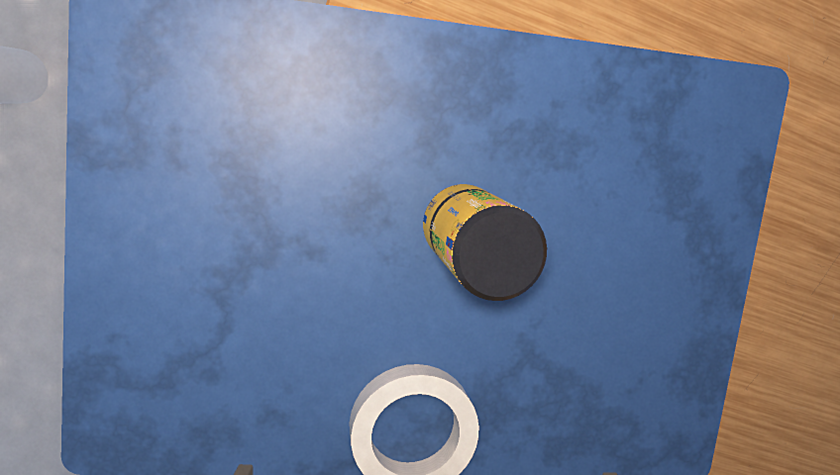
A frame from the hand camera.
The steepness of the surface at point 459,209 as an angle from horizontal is 90°.
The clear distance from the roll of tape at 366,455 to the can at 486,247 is 0.095 metres.
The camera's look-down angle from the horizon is 75°.
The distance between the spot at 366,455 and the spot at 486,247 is 0.233 metres.
